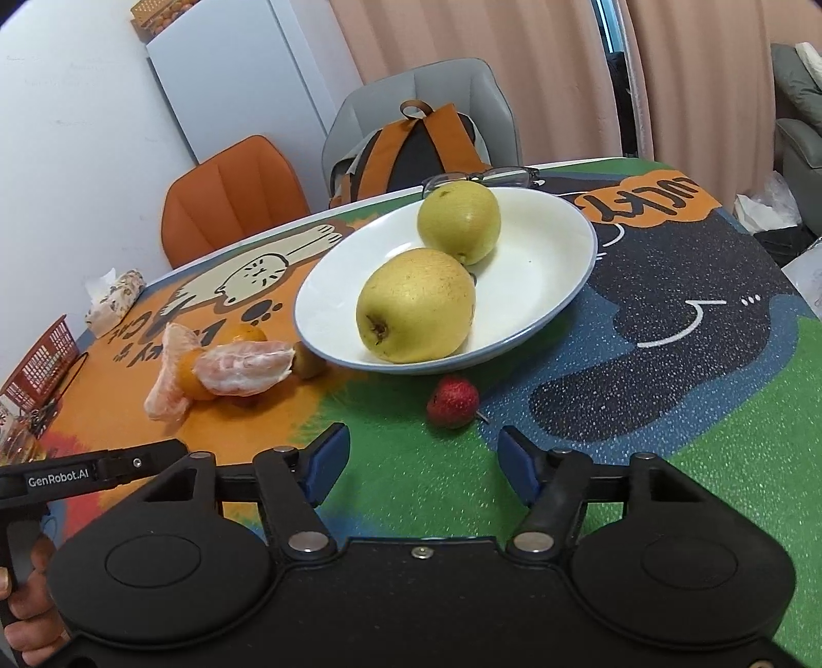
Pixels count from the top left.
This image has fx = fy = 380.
[INFO] the small red fruit_width: 23 mm
[INFO] the white plate distance to camera: 254 mm
[INFO] nearest to cam (the small red fruit|the backpack): the small red fruit
[INFO] the small red fruit at 455,400–the white plate at 543,256 distance: 135 mm
